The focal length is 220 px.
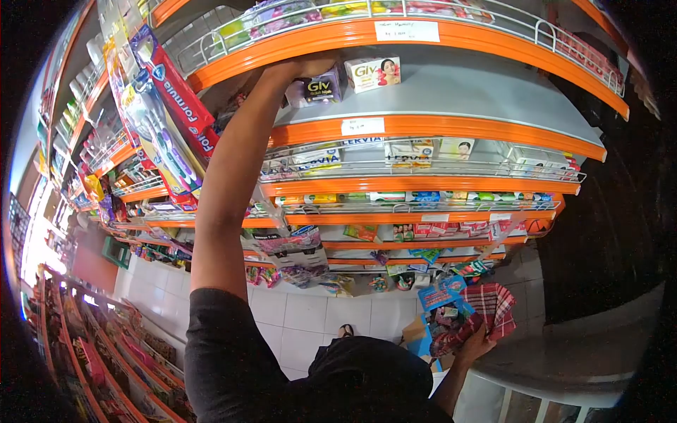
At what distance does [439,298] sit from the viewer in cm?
94.9

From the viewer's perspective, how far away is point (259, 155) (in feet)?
0.910

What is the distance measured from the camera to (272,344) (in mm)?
1260

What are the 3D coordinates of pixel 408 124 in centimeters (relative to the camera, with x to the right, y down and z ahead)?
(10.2, -13.8, 30.3)

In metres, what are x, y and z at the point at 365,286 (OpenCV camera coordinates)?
(0.145, 0.444, 1.294)

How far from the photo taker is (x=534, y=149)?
0.321m

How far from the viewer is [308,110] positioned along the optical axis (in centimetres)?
33.9

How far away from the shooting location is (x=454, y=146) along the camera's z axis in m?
0.393

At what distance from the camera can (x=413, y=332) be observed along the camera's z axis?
3.030 ft

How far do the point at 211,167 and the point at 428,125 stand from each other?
315mm

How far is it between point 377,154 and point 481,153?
0.831ft

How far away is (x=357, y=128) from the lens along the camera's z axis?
31.9 cm

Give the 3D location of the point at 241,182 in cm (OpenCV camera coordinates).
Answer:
(-12.8, -4.1, 25.3)

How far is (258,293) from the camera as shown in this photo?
1404 millimetres
